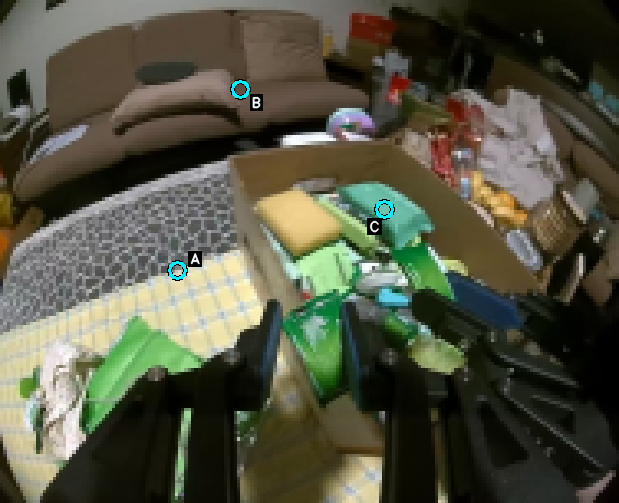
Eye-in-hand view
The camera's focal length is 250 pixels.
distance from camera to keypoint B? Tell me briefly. Keypoint B appears at a camera distance of 108.5 cm.
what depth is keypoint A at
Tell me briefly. Seen from the camera, keypoint A lies at a depth of 35.2 cm.
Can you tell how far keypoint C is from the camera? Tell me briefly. Keypoint C is at a depth of 33.9 cm.
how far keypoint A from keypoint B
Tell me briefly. Measured point to point, keypoint A and keypoint B are 114.3 cm apart.
